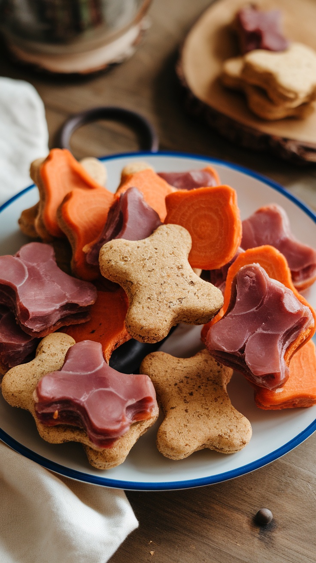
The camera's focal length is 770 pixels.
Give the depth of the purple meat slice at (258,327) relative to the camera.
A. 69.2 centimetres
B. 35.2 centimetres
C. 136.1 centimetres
B.
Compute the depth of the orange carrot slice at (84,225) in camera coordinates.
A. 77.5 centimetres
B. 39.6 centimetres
B.
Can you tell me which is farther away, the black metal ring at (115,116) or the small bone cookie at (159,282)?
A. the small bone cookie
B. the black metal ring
B.
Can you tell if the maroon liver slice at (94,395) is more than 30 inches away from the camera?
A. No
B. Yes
A.
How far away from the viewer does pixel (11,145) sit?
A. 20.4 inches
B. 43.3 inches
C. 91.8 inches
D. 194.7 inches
A.
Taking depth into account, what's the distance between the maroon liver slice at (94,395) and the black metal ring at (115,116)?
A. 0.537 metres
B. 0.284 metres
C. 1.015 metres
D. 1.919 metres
B.
